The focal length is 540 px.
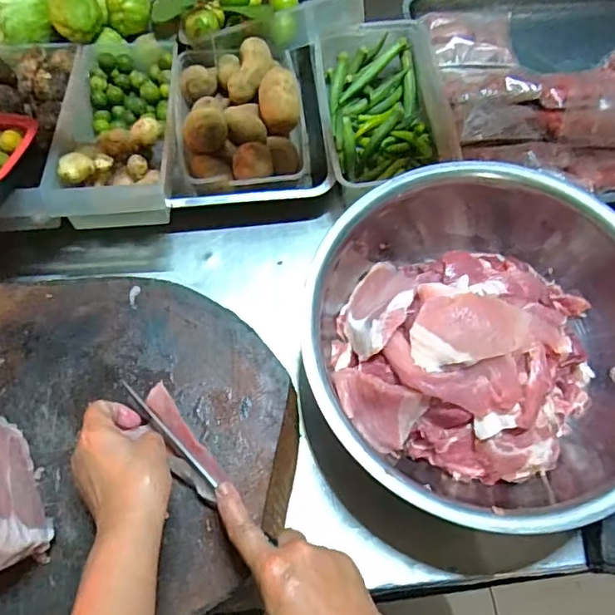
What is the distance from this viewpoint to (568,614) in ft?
3.775

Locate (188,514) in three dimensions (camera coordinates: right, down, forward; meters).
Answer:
(-0.106, 0.184, 0.480)

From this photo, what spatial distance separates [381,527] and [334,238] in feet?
1.052

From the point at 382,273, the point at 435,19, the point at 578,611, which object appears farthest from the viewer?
the point at 578,611

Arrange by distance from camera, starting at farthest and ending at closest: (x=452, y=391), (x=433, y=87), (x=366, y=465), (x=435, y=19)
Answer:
1. (x=435, y=19)
2. (x=433, y=87)
3. (x=452, y=391)
4. (x=366, y=465)

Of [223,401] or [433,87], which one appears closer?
[223,401]

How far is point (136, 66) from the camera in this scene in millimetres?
756

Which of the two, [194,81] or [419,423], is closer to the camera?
[419,423]

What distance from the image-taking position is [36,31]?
72.0 centimetres

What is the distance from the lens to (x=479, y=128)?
0.685 meters

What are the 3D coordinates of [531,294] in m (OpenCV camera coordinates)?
(0.243, -0.014, 0.585)

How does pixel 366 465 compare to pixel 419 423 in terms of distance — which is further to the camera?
pixel 419 423

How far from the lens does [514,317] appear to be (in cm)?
53.5

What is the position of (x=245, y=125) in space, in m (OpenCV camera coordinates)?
(-0.078, -0.228, 0.676)

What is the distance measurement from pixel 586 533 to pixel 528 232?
35.7cm

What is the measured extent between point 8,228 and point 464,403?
1.751 ft

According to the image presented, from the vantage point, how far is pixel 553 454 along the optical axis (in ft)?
1.811

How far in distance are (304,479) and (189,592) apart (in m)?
0.173

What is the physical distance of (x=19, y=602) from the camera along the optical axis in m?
0.447

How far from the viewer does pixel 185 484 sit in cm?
48.5

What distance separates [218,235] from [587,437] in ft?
1.650

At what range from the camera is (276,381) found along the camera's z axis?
0.534 meters

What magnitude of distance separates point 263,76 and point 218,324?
34.3 cm
